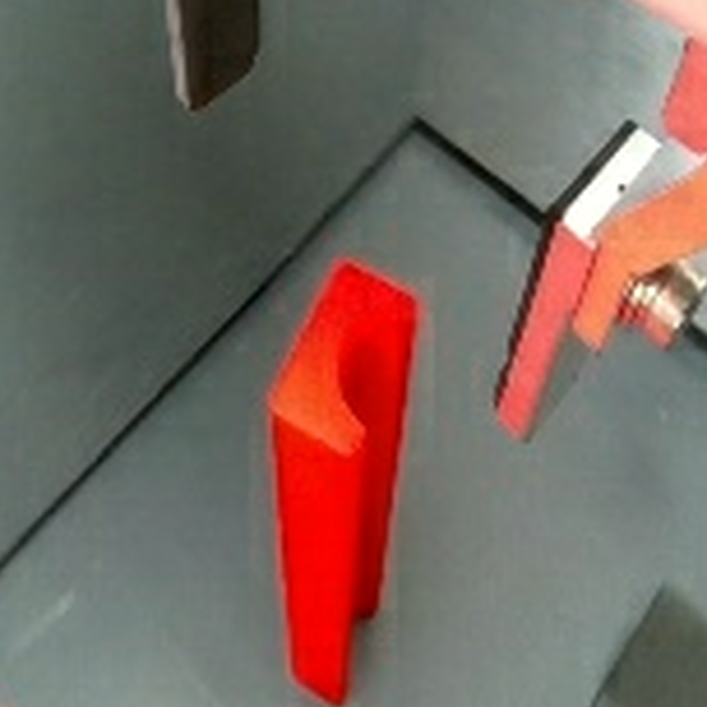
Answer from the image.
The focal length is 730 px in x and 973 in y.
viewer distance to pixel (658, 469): 33.7 cm
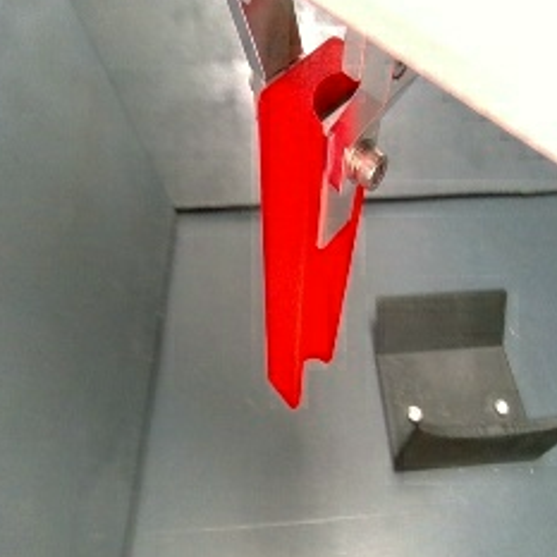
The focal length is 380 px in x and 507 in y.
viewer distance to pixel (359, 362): 34.7 cm
